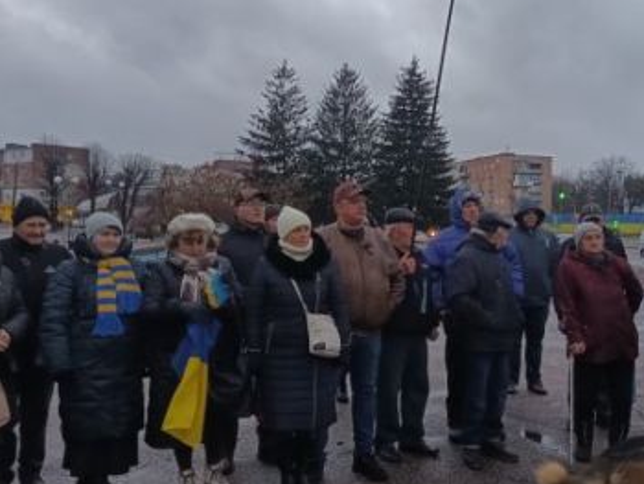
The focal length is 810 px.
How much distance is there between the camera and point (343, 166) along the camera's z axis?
43.1 metres

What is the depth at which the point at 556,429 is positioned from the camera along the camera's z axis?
6872mm

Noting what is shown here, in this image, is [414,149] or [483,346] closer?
[483,346]

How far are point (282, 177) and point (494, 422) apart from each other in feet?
128

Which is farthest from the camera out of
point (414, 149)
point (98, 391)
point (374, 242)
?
point (414, 149)

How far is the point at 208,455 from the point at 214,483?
18 centimetres

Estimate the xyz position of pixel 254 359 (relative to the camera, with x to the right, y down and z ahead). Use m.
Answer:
(-0.41, 0.73, 5.09)

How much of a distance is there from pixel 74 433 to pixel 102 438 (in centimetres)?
16

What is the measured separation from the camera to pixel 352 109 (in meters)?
44.3

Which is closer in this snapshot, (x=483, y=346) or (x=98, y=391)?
(x=98, y=391)

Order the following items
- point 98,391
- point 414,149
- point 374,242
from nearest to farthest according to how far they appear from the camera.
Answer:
point 98,391 < point 374,242 < point 414,149

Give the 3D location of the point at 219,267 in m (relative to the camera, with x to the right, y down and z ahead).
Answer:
(-0.63, 0.16, 5.17)

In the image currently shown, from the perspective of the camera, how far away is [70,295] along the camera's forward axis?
4.88m

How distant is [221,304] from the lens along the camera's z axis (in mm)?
5029

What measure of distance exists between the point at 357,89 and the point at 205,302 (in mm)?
41044

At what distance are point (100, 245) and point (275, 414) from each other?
57.3 inches

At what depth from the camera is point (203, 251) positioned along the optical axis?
17.0 feet

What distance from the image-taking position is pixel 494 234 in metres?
5.95

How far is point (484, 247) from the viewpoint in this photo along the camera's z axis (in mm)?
5902

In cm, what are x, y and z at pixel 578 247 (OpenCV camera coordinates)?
(195, 4, 601)

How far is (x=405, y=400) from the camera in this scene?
618cm

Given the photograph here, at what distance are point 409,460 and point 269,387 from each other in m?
1.52

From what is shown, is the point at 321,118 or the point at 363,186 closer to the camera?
the point at 363,186
